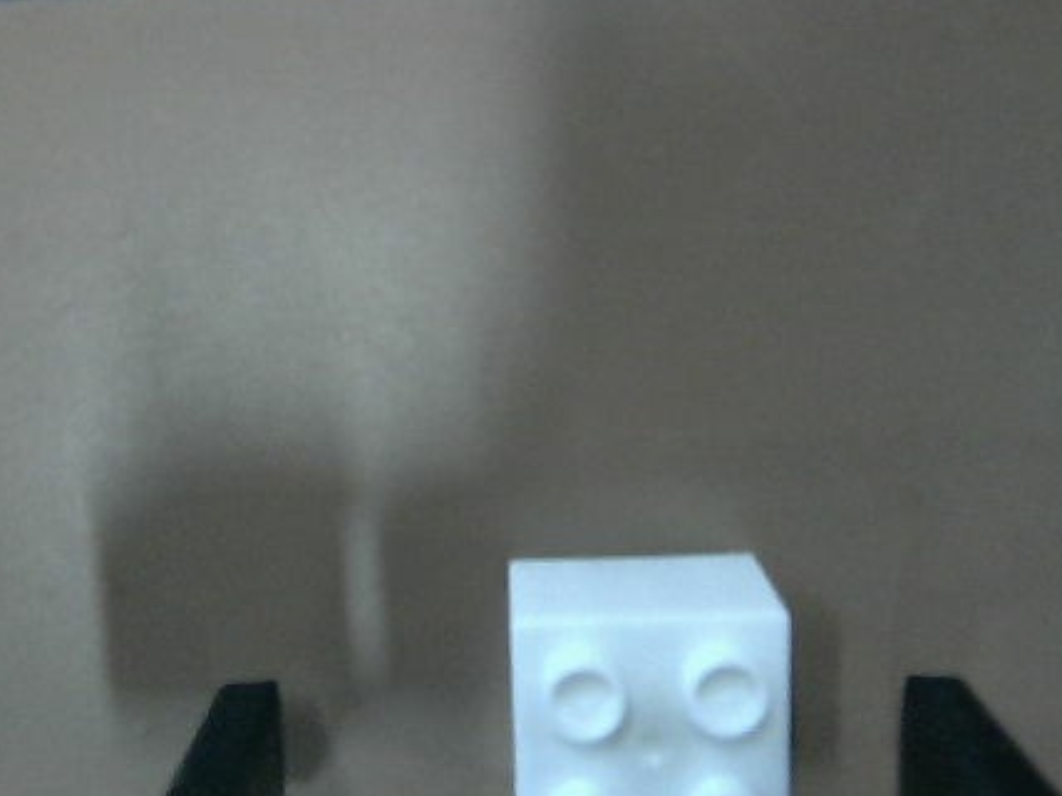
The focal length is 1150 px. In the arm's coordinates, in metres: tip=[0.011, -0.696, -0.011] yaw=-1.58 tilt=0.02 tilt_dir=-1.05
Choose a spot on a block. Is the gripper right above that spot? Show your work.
Block: at (648, 660)
Where the gripper would land: (599, 704)
Error right in the picture ≈ 0.004 m
Error up in the picture ≈ 0.015 m
Picture right, in the arm's axes = (cos(yaw), sin(yaw)) = (cos(-1.58), sin(-1.58)) = (-0.009, -1.000)
Picture up, in the arm's axes = (-sin(yaw), cos(yaw)) = (1.000, -0.009)
Move = error right * picture right + error up * picture up = 0.004 * (-0.009, -1.000) + 0.015 * (1.000, -0.009) = (0.015, -0.004) m
New position = tip + move = (0.011, -0.696) + (0.015, -0.004) = (0.026, -0.700) m
Length of the move = sqrt(0.015^2 + (-0.004)^2) = 0.016 m
Lined up (within 0.02 m)? 0.016 < 0.02, so yes
